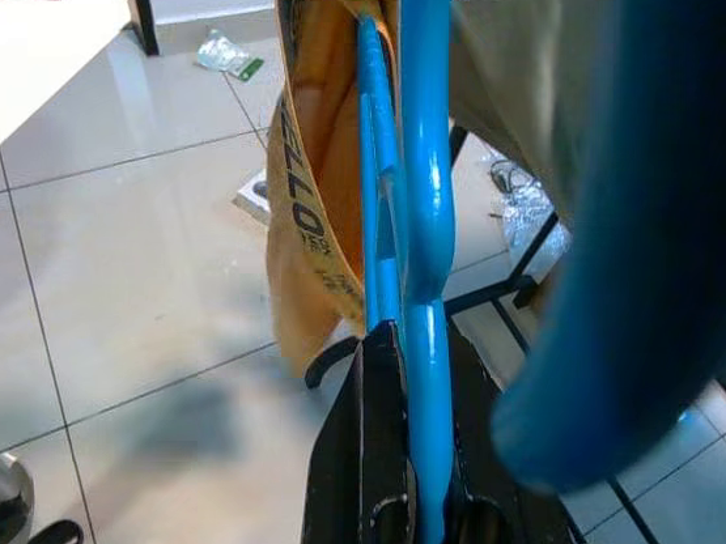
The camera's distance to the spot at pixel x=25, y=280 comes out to 98.5 centimetres.
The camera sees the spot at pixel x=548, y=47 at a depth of 33.2 centimetres.
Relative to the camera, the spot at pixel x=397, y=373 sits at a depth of 7.9 centimetres.
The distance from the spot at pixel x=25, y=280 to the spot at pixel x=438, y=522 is 112.1 centimetres.
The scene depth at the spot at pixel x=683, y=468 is 92.1 centimetres.
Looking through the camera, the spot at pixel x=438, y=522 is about 6.7 centimetres away.
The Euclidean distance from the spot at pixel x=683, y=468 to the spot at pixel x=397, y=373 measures 106.0 centimetres.
